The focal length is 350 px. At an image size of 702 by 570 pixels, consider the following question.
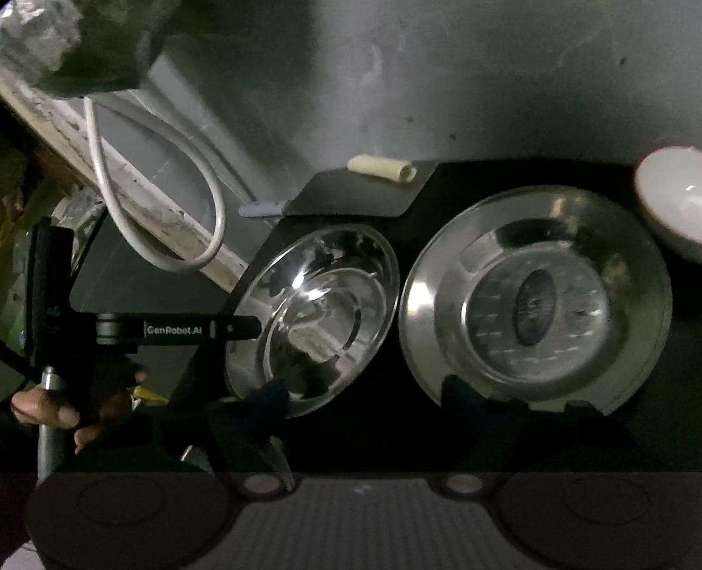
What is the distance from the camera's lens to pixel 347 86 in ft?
0.957

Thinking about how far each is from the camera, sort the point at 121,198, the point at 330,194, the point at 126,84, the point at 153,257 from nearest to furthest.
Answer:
the point at 126,84, the point at 330,194, the point at 153,257, the point at 121,198

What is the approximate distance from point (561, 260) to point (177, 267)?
48.1cm

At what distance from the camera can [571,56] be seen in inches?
6.29

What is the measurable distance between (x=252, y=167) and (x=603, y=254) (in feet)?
1.609

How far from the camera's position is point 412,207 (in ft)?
0.986

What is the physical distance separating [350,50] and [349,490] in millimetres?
311

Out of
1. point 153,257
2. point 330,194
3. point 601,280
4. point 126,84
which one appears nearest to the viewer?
point 601,280

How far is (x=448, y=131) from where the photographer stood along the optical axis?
284 mm

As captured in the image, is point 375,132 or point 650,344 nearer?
point 650,344

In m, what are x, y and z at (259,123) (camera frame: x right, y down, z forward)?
(-0.119, -0.209, 0.404)

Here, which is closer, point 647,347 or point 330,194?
point 647,347

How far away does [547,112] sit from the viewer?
0.210m

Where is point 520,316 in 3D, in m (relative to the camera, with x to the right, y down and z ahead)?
(0.101, 0.018, 0.189)

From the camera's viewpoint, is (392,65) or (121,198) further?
(121,198)

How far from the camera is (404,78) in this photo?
255 mm

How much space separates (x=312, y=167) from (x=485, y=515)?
0.445m

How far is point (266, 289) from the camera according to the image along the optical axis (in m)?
0.312

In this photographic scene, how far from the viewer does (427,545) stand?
3.8 centimetres

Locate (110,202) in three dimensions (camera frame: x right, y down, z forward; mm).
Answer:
(-323, -115, 377)

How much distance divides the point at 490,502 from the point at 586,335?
0.154m

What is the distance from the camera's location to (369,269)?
0.884ft

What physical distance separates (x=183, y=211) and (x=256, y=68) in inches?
13.51
